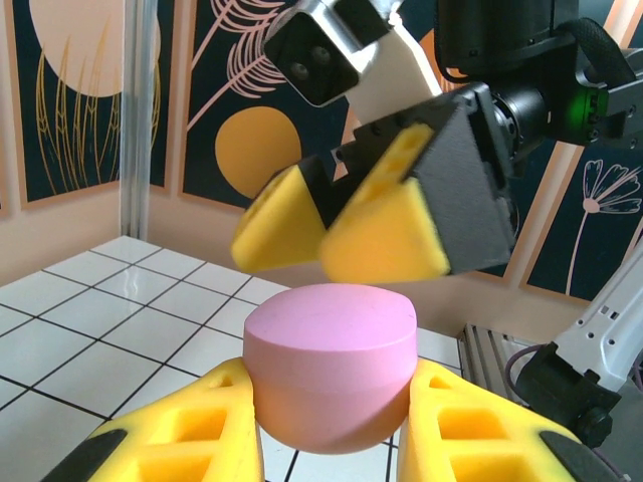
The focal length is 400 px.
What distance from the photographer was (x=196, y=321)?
607 millimetres

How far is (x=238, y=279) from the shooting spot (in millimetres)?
753

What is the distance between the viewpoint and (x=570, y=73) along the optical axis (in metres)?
0.23

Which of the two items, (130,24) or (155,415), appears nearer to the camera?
(155,415)

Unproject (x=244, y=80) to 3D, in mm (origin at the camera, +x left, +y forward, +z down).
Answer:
(138, 727, -299)

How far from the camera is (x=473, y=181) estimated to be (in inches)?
5.23

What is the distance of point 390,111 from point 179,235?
745mm

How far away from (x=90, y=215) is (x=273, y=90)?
419 mm

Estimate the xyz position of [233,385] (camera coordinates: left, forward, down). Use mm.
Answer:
(17, 78, 28)

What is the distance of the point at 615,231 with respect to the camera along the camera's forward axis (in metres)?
0.66

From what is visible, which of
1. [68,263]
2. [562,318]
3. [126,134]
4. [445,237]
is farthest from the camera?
[126,134]

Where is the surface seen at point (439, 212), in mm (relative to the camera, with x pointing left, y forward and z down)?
(-37, 124, -10)

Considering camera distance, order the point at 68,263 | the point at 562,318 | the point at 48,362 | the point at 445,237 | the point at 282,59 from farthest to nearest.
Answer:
the point at 562,318 > the point at 68,263 > the point at 48,362 > the point at 282,59 > the point at 445,237

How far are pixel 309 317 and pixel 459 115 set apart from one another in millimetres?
86

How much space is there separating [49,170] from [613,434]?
94.9 centimetres

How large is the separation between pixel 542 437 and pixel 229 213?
79.4cm

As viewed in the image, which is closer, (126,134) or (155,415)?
(155,415)

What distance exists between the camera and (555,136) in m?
0.25

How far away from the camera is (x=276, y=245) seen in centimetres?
20.4

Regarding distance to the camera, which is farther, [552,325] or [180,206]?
[180,206]

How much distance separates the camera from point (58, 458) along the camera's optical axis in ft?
1.21

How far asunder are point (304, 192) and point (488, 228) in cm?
10.4

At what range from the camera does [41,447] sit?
1.236 feet
